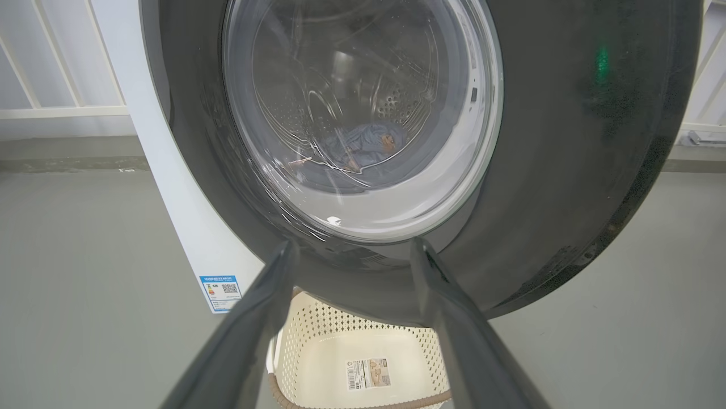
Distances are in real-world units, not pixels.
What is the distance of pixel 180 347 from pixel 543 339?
71.6 centimetres

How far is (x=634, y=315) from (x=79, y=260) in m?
1.342

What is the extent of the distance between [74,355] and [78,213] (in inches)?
20.91

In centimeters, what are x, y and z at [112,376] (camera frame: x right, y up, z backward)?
(-43.3, -31.2, -45.2)

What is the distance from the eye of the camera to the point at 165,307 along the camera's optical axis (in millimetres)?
580

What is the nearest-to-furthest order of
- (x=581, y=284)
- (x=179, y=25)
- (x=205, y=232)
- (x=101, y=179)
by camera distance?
(x=179, y=25) → (x=205, y=232) → (x=581, y=284) → (x=101, y=179)

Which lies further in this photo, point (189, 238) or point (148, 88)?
point (189, 238)

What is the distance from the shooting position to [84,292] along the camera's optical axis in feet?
1.919

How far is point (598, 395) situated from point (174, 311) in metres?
0.830

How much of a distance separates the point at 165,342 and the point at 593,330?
87.5 centimetres

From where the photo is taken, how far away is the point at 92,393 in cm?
42.5

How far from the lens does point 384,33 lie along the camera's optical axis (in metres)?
0.343

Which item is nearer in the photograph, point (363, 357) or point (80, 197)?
point (363, 357)

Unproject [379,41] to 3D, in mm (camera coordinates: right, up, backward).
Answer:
(22, 198, -349)

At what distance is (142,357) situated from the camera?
487 mm

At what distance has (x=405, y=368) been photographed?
1.625 ft

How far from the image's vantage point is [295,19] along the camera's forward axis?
1.074 feet

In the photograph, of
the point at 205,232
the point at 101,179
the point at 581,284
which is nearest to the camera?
the point at 205,232

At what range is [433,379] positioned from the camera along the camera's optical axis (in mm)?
472

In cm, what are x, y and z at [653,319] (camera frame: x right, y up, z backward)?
(66.6, -27.9, -59.0)

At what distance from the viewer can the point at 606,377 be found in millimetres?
486

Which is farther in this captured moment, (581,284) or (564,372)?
(581,284)

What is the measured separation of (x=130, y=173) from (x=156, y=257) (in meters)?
0.533
